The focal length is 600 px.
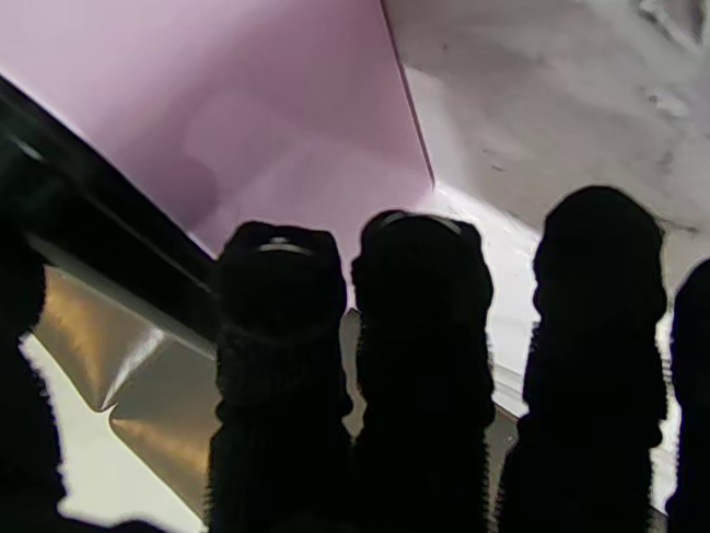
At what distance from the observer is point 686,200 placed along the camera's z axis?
107 mm

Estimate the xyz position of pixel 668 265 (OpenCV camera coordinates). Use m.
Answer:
(0.071, 0.000, 0.128)

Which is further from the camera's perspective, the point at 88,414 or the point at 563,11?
the point at 88,414

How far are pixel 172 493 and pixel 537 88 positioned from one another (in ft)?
1.478

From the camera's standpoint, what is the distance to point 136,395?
1.703ft

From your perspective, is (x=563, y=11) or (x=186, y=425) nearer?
(x=563, y=11)

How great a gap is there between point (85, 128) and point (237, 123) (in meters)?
0.025

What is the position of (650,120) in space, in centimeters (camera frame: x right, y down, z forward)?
(5.0, -2.5, 9.7)

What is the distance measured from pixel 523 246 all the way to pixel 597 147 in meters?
0.063

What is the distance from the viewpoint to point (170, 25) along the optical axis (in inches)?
3.69

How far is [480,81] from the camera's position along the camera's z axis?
0.394 feet

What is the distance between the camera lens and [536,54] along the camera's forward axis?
0.103 metres

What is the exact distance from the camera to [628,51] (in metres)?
0.088

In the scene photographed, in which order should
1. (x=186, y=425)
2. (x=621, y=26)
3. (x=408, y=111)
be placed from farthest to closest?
(x=186, y=425) > (x=408, y=111) > (x=621, y=26)

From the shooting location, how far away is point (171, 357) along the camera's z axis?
1.736 feet

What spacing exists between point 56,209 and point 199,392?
430mm

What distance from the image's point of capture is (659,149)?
10.1 centimetres

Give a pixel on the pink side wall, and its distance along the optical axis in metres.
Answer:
(154, 38), 0.093 metres
